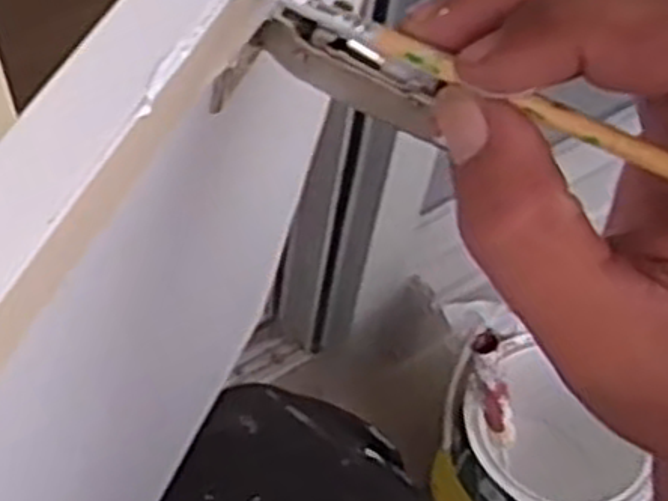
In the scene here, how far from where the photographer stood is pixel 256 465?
616mm

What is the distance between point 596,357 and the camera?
223 mm

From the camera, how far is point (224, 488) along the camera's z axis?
61.5 cm

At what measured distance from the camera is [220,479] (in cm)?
61.8
